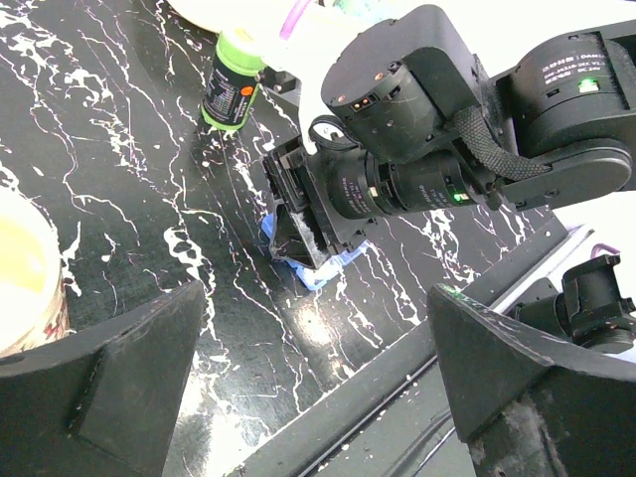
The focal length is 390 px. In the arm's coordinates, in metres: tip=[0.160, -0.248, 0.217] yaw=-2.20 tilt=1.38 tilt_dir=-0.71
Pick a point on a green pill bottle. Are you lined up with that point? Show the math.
Green pill bottle: at (233, 84)
Where the gripper would land if lowered straight down: (208, 374)
Error right in the image ≈ -0.028 m (measured in the arm's xy plane; from this camera angle, the point appears right of the landing spot)
Error up in the image ≈ 0.251 m
Image right, in the arm's axes = (cos(yaw), sin(yaw)) = (cos(-2.20), sin(-2.20)) = (-0.589, -0.808)
Image up, in the arm's axes = (-sin(yaw), cos(yaw)) = (0.808, -0.589)
Move = error right * image right + error up * image up = -0.028 * (-0.589, -0.808) + 0.251 * (0.808, -0.589) = (0.219, -0.125) m
Goal = tip + move = (0.160, -0.248) + (0.219, -0.125) = (0.379, -0.373) m
Length of the move = sqrt(0.219^2 + (-0.125)^2) = 0.252 m
Lined up (within 0.02 m)? 0.252 >= 0.02, so no
